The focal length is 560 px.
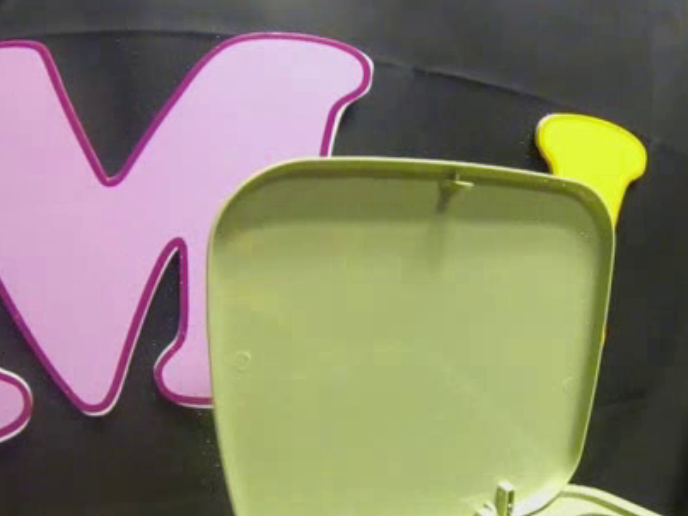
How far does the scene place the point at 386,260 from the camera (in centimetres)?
21.6

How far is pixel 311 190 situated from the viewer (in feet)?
0.664

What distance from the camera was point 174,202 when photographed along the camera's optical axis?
356 mm

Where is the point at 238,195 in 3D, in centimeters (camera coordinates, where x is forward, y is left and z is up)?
(19.2, 3.8, 2.6)

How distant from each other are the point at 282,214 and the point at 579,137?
1.336 feet

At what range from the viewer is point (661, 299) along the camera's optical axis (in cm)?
58.5

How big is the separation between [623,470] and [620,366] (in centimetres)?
17.1

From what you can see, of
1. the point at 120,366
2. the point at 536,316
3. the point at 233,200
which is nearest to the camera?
the point at 233,200

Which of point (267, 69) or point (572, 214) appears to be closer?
point (572, 214)

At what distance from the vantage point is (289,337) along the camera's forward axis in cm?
20.2

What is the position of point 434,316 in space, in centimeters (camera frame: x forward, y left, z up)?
(22.5, -3.8, -2.8)

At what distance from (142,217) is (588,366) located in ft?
0.965

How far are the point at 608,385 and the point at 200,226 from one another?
1.531 feet

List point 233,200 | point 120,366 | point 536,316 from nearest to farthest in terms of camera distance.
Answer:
1. point 233,200
2. point 536,316
3. point 120,366

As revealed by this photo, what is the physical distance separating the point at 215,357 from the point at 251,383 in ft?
0.059

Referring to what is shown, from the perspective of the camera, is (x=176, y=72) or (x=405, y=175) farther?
(x=176, y=72)

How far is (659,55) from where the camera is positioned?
56.9cm

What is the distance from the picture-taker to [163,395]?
0.364 m

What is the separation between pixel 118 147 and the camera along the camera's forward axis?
34.3cm

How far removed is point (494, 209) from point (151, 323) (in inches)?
9.60

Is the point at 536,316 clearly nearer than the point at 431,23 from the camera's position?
Yes

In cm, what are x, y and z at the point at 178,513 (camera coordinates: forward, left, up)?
(36.5, 13.9, -20.7)

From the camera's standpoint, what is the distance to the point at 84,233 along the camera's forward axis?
1.096 ft
